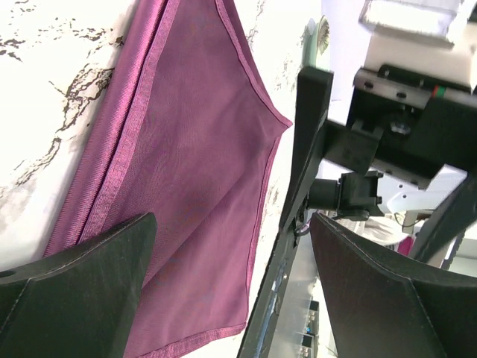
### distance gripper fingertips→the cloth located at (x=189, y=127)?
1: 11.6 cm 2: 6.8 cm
2

